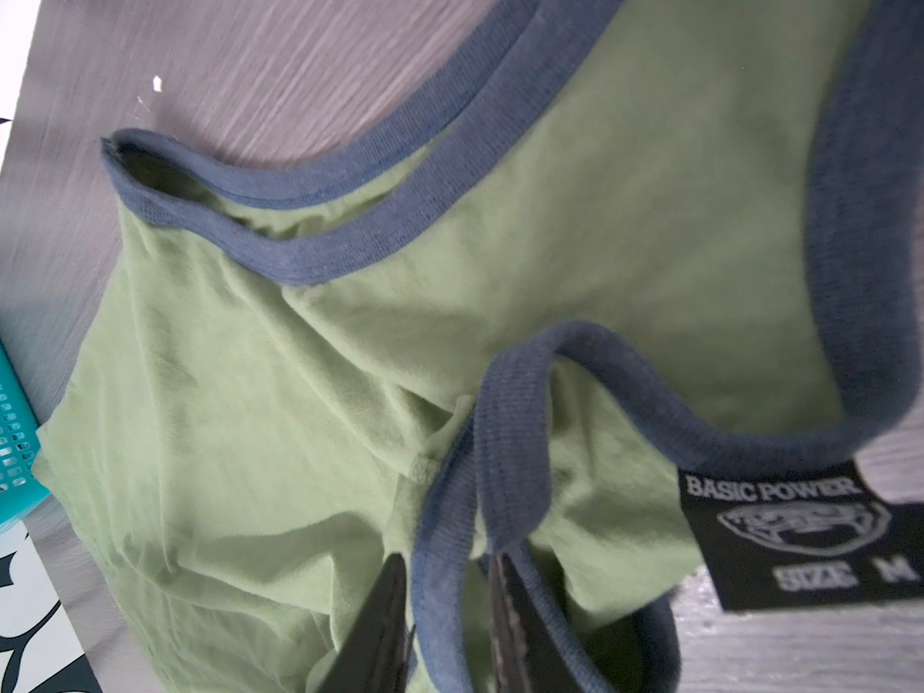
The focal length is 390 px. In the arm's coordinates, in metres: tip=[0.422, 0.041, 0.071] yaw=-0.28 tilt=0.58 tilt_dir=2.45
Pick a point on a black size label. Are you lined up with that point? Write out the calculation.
Black size label: at (830, 540)
Spot straight below the gripper: (541, 467)
Error right in the image ≈ 0.070 m
Error up in the image ≈ 0.018 m (measured parallel to the ground, though from here the point appears below the landing spot)
Image right, in the arm's axes = (cos(yaw), sin(yaw)) = (cos(-0.28), sin(-0.28)) = (0.961, -0.276)
Image up, in the arm's axes = (-sin(yaw), cos(yaw)) = (0.276, 0.961)
Move = error right × image right + error up × image up = 0.070 × (0.961, -0.276) + 0.018 × (0.276, 0.961) = (0.072, -0.002) m
New position = tip + move = (0.422, 0.041) + (0.072, -0.002) = (0.494, 0.039) m
Length of the move = √(0.072² + (-0.002)²) = 0.072 m
Lined up (within 0.02 m)? 0.072 ≥ 0.02, so no
